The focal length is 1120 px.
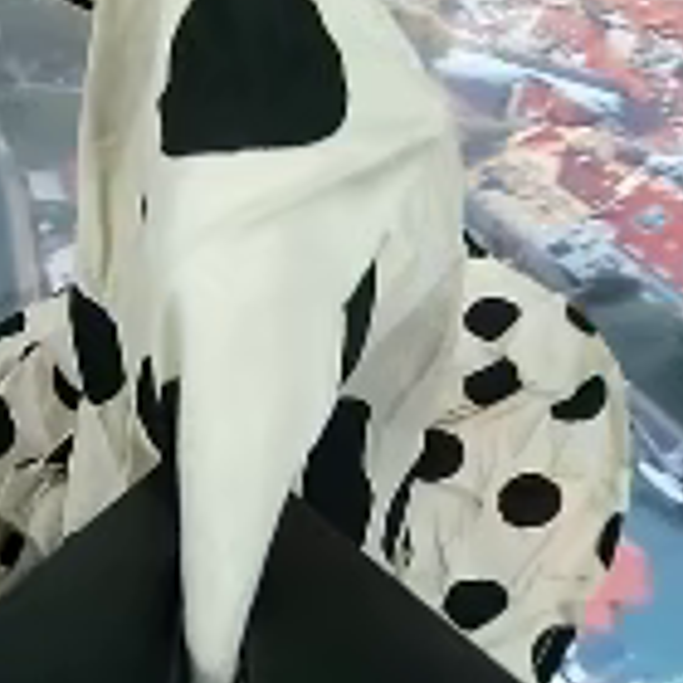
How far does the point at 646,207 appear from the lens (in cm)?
58.4

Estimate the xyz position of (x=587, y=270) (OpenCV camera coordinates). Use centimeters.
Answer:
(11.7, -3.4, 55.7)

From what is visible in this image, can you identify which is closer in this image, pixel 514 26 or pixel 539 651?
pixel 539 651

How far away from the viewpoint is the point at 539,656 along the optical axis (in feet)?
1.431

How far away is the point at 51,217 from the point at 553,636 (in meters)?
0.337

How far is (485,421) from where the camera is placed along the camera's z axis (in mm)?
510

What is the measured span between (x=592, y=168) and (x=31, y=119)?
12.66 inches

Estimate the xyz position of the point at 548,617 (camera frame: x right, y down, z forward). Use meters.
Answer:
(0.080, 0.107, 0.447)

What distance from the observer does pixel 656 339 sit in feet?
1.721

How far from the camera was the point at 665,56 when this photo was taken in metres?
0.668

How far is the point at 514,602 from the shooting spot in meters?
0.452

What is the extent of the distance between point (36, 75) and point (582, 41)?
330 mm

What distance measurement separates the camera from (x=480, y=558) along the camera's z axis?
46.6 centimetres

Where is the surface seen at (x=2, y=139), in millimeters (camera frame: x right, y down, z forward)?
(-200, -120, 646)

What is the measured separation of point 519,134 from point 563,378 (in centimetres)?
17.2

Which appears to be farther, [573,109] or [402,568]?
[573,109]

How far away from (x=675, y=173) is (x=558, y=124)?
6.9 centimetres

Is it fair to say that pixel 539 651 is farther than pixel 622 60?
No

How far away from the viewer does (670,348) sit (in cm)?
52.1

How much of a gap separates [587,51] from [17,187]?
34.0cm

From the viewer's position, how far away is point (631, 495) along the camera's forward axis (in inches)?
18.52
